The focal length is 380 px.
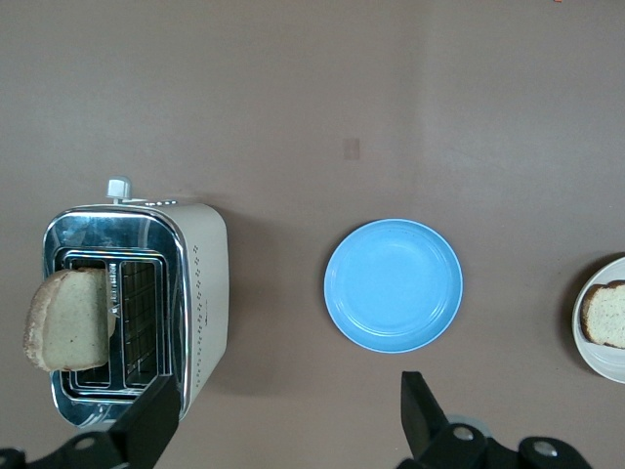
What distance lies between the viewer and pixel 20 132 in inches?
21.58

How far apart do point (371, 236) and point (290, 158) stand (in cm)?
16.2

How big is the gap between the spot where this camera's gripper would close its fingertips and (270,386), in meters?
0.464

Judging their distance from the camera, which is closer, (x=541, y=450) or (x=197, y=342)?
(x=541, y=450)

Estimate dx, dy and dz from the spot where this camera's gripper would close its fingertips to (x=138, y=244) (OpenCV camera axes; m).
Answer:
(-0.167, -0.056, 0.213)

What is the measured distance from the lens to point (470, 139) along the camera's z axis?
1.761 ft

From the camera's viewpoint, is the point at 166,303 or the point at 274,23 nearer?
the point at 166,303

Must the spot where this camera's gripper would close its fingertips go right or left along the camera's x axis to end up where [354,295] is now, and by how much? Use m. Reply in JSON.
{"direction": "right", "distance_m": 0.067}

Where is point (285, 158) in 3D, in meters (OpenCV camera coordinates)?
(-0.043, -0.115, 0.546)

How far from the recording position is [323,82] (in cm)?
53.1

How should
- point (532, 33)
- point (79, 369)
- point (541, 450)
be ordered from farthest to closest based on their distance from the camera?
point (532, 33)
point (79, 369)
point (541, 450)

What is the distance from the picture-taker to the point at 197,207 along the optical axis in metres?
0.499

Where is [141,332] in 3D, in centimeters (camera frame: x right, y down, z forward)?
(-20.0, 10.8, 43.1)

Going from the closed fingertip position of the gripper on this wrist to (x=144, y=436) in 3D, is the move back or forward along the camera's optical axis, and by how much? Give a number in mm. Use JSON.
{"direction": "back", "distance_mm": 44}

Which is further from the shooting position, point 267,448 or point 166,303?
point 267,448

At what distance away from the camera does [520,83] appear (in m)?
0.526

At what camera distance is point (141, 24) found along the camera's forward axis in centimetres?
52.6

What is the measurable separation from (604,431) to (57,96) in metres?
0.968

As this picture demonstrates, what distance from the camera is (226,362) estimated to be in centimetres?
58.8

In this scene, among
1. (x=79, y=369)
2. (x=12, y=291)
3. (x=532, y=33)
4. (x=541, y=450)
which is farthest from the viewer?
(x=12, y=291)

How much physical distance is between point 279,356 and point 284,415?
0.100 m

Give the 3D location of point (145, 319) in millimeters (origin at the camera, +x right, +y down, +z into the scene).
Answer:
(-199, 95, 441)

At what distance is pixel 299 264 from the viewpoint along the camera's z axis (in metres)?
0.566

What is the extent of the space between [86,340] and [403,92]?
1.626 ft

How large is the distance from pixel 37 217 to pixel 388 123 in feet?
1.766

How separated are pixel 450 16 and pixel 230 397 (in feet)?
2.124

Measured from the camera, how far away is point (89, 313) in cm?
38.4
